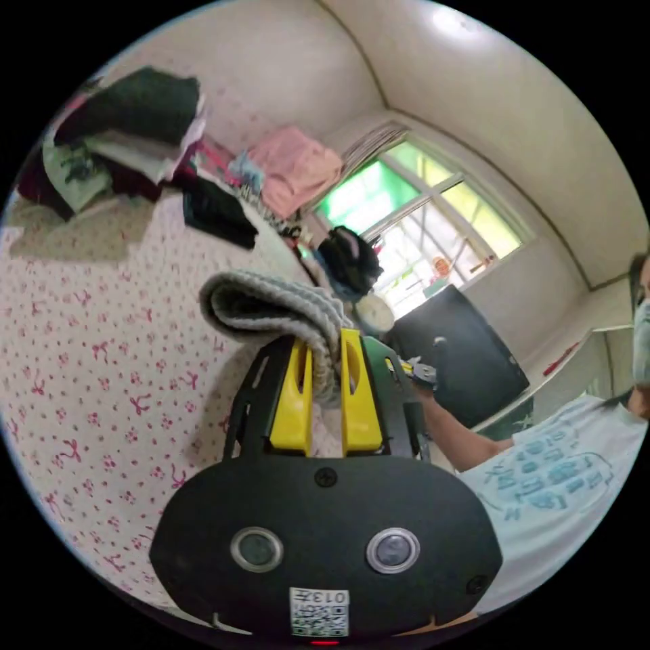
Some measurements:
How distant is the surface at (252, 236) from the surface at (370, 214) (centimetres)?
approx 197.6 centimetres

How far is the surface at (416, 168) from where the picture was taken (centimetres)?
About 170.8 centimetres.

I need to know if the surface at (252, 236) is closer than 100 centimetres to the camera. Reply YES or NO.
YES

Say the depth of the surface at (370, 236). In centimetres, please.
Somewhere near 192.7 centimetres.

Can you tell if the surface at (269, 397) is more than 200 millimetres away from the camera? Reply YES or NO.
NO

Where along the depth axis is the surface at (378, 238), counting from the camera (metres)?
1.960 metres.

